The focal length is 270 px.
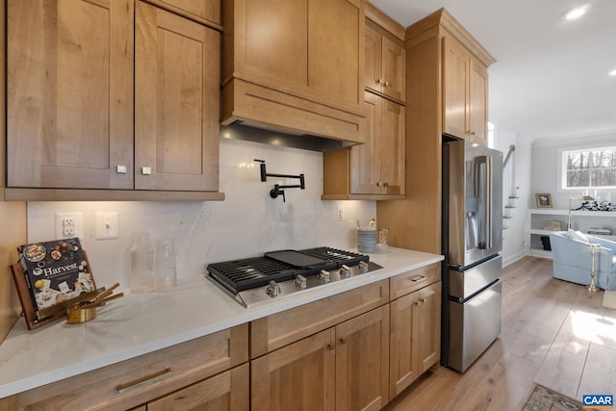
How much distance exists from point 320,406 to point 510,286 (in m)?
4.22

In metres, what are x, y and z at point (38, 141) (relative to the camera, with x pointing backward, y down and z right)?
(-0.92, -0.22, -0.92)

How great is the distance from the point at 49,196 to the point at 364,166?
66.6 inches

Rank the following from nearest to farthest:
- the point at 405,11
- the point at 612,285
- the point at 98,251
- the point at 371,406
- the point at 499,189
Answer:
the point at 98,251
the point at 371,406
the point at 405,11
the point at 499,189
the point at 612,285

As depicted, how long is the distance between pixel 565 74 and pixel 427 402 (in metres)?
3.58

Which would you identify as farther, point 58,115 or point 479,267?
point 479,267

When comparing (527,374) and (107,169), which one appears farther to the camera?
(527,374)

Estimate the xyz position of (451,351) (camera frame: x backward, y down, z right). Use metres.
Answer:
(-2.10, 1.13, 1.11)

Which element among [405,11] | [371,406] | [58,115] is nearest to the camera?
[58,115]

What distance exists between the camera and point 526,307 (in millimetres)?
3359

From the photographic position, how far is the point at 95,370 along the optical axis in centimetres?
78

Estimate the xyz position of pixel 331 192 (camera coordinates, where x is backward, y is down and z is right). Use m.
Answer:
(-2.04, -0.09, 0.18)

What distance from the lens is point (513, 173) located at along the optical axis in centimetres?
566

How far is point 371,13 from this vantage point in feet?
6.37

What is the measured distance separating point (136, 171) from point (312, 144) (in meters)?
1.18

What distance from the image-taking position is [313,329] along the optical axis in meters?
1.27

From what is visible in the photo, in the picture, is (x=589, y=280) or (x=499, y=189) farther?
(x=589, y=280)

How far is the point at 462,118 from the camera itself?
90.0 inches

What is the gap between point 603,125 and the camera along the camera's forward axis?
5.12 metres

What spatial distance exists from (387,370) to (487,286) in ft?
4.27

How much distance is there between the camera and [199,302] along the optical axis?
1.16 metres

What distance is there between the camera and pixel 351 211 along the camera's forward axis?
2.33 metres

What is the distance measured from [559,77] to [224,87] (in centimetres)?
372
